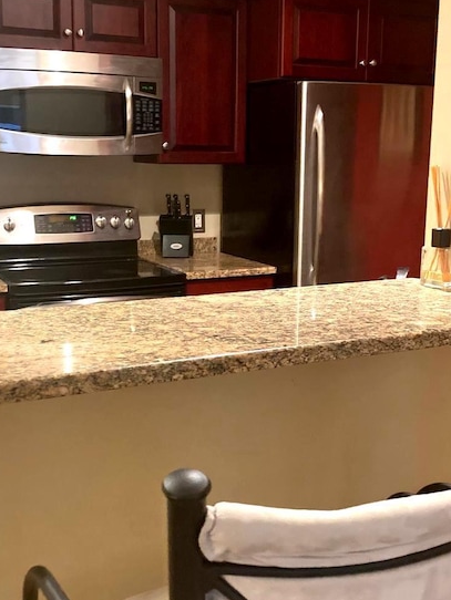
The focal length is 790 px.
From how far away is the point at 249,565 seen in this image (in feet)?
2.40

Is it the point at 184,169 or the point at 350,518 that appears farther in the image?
the point at 184,169

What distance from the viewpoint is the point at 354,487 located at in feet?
5.07

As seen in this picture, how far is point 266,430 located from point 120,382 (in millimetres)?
465

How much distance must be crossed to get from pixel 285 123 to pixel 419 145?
598mm

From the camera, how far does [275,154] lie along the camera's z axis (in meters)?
3.33

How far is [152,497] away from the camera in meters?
1.35

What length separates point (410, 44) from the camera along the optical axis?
3.56 metres

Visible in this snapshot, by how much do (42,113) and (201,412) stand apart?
2.07 meters

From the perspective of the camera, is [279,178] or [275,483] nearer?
[275,483]

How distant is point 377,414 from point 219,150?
7.17ft

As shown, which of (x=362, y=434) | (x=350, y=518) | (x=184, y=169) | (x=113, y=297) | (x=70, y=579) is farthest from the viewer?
(x=184, y=169)

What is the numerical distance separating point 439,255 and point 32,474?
0.94 m

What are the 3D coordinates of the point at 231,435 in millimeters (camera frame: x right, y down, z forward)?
(10, 243, 1401)

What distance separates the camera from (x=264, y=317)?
4.50 ft

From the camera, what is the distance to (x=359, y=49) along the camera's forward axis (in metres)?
3.46

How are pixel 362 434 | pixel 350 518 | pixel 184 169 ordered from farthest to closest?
1. pixel 184 169
2. pixel 362 434
3. pixel 350 518

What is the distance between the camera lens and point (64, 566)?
1293mm

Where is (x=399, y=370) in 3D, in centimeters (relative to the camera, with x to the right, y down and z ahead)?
(35, 14, 156)

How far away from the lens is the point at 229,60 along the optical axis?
3.47 metres

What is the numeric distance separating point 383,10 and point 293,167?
90 centimetres

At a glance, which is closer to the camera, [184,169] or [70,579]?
[70,579]

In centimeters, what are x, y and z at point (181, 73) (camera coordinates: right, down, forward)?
(-19, -97, 338)
